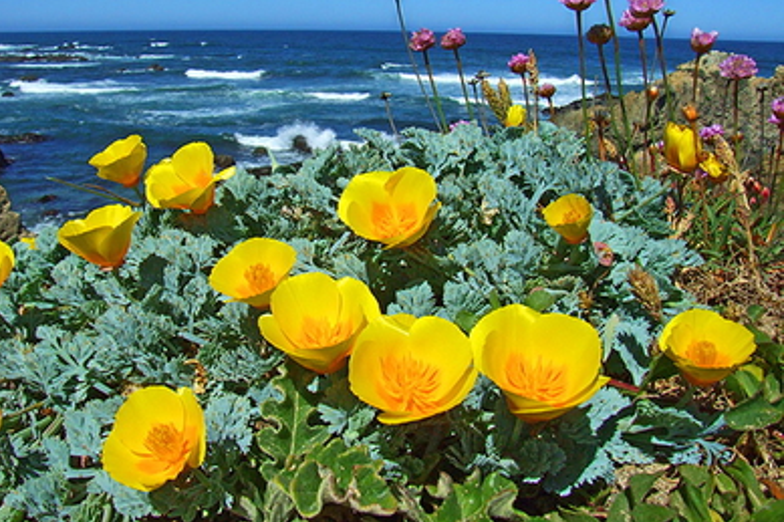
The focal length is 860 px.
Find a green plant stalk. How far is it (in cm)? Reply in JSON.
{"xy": [615, 53], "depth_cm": 59.5}
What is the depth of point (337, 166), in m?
0.56
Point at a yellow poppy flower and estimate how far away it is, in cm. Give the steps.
Pixel: (412, 367)
Endpoints: (349, 369), (470, 365)
Apparent size = sqrt((470 - 349)**2 + (369 - 365)**2) = 121 px
Physical size ~ 5.4 cm
Distance = focal length * physical size / apparent size = 860 * 5.4 / 121 = 38.4 cm
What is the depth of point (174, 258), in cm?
51.3
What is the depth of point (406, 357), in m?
0.39
